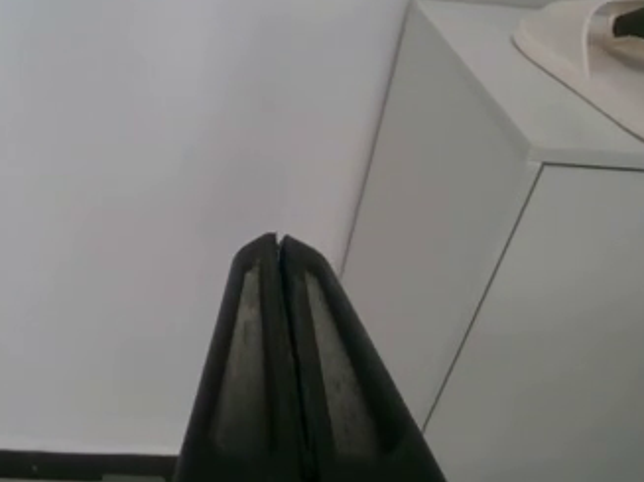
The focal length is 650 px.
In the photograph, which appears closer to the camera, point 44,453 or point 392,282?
point 392,282

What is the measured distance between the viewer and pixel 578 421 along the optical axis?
52.0cm

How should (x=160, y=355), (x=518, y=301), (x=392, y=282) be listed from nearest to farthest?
(x=518, y=301), (x=392, y=282), (x=160, y=355)

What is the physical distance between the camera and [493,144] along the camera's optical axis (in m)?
0.39

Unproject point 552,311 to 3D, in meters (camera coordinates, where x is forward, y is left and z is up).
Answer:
(0.436, -0.147, -0.047)

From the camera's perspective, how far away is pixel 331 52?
1.856 ft

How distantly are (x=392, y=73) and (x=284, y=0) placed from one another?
112 mm

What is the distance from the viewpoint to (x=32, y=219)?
58.6 cm

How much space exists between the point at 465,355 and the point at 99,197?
1.192 feet

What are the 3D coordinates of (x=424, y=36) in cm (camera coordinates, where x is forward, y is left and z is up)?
(50.4, -7.3, 15.3)

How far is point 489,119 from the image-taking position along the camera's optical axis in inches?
15.67

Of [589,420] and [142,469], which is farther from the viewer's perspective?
[142,469]

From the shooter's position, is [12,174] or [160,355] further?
[160,355]

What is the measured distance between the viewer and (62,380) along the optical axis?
70.2 cm

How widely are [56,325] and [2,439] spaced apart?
0.686 ft

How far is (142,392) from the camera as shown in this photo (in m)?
0.74

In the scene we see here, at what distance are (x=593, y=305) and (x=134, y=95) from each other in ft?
1.30

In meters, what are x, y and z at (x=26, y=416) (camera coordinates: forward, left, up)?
(0.722, 0.362, -0.214)

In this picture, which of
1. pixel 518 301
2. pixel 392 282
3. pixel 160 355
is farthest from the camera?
pixel 160 355

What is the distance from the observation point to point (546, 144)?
0.36 meters

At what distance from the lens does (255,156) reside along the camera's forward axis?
1.960 ft

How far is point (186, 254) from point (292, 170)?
0.14m

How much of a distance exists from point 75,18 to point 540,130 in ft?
1.21
